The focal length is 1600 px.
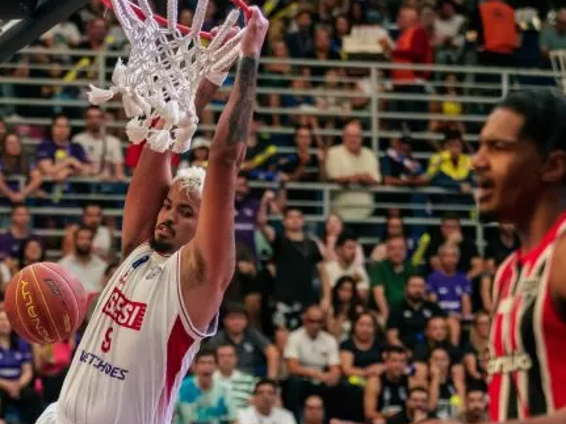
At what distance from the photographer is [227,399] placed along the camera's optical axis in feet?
41.4

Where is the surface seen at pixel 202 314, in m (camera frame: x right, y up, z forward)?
(-0.31, -0.40, 6.24)

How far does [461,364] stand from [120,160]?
12.4 ft

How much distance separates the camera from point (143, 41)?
22.8ft

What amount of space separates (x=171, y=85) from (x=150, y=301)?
1032 mm

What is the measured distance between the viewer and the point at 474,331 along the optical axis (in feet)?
46.7

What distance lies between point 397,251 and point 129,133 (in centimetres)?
805

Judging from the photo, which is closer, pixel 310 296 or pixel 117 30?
pixel 310 296

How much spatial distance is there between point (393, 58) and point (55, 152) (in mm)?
4239

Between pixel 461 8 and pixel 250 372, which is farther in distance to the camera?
pixel 461 8

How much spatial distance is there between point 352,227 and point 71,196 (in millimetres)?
2897

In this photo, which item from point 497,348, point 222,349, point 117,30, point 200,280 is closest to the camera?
point 497,348

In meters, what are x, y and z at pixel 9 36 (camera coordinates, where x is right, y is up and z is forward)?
(-1.13, 0.73, 6.65)

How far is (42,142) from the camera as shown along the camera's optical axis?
48.9ft

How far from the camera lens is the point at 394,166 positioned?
16111 mm

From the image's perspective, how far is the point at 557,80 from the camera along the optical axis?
1763 centimetres

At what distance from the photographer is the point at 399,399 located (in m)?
13.1

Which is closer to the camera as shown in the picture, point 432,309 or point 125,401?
point 125,401

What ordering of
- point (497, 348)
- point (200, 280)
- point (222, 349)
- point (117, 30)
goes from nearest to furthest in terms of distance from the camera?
point (497, 348) → point (200, 280) → point (222, 349) → point (117, 30)

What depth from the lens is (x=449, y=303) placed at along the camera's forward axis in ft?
47.5

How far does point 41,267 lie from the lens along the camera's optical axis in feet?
23.7

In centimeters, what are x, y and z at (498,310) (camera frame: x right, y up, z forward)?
(52, -24, 388)

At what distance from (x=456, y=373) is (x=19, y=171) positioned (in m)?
4.53
